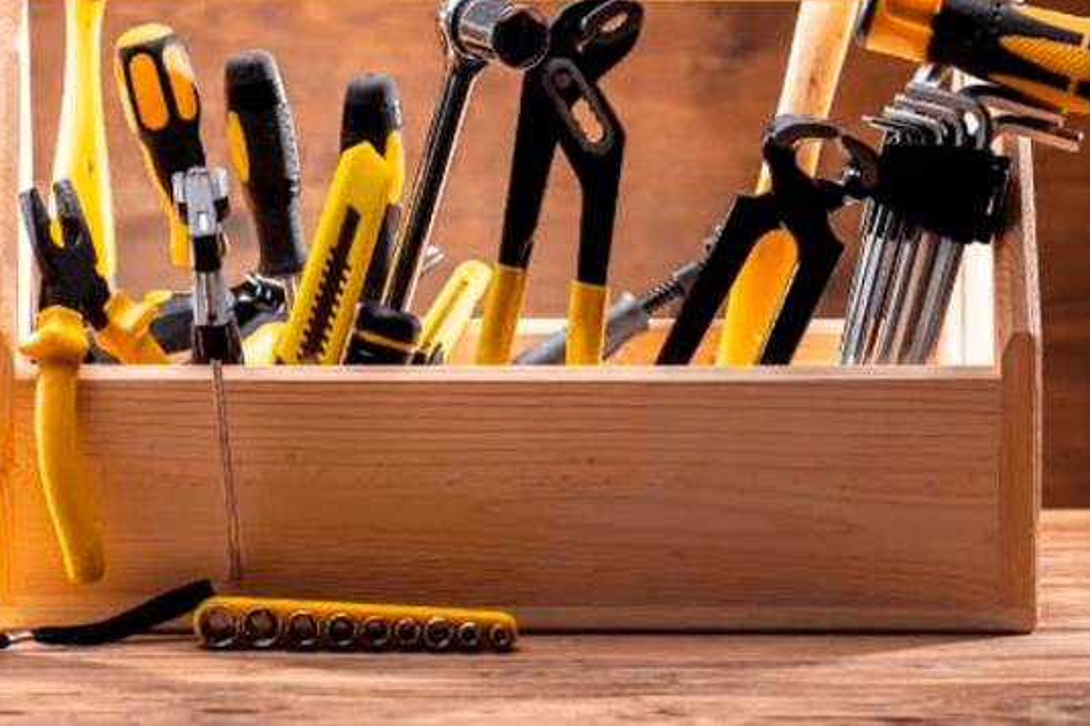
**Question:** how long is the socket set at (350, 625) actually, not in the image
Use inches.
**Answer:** Probably 4.9in.

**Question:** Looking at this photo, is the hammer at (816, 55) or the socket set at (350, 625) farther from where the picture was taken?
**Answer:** The hammer is further.

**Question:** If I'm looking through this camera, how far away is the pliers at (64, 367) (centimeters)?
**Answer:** Looks like 127.2cm.

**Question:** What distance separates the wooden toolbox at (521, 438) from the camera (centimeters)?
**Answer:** Roughly 128.2cm.

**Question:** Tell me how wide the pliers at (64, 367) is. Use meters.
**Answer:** It's about 0.051m across.

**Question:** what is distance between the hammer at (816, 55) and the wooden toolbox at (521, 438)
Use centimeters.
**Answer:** That's roughly 27.1cm.

